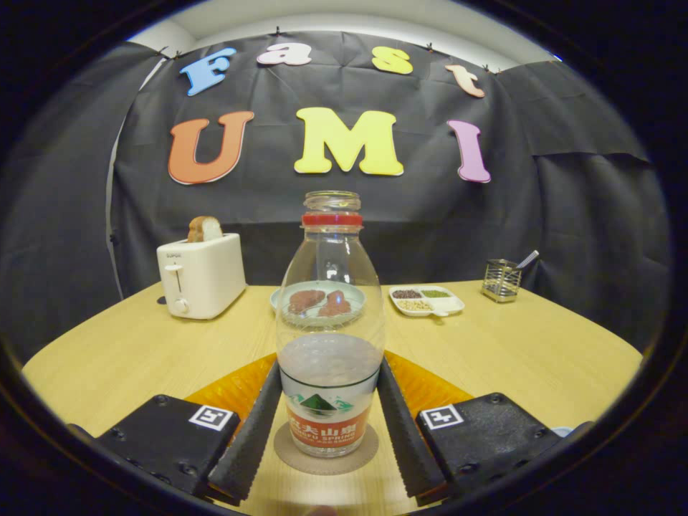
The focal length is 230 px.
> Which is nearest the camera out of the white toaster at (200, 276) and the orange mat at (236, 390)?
the orange mat
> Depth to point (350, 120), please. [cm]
66.0 centimeters
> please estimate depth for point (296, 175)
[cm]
64.5 centimeters
